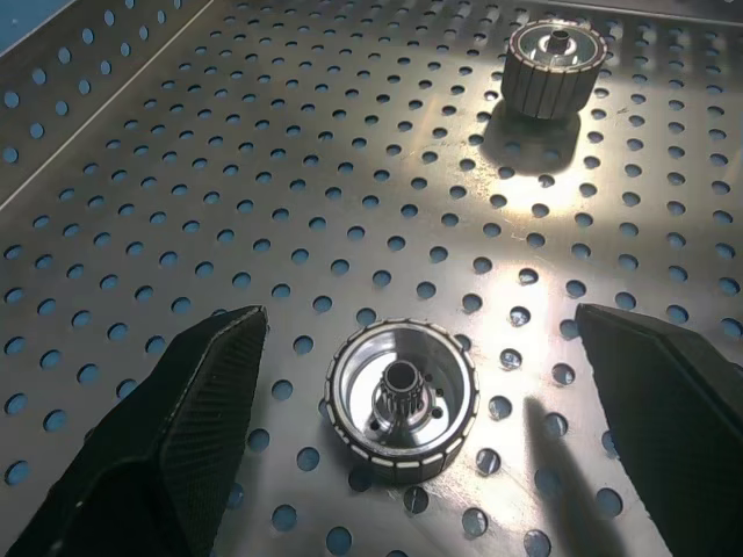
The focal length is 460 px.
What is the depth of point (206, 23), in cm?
22.9
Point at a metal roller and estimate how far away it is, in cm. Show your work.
Position in the image: (555, 58)
Endpoints: (506, 60), (596, 78)
Size in pixels = sqrt((596 - 506)**2 + (78 - 60)**2) = 92 px
Actual size ~ 3.3 cm
Distance from the camera = focal length * actual size / size in pixels = 460 * 3.3 / 92 = 16.5 cm
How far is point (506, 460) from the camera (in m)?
0.113
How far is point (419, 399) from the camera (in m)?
0.107
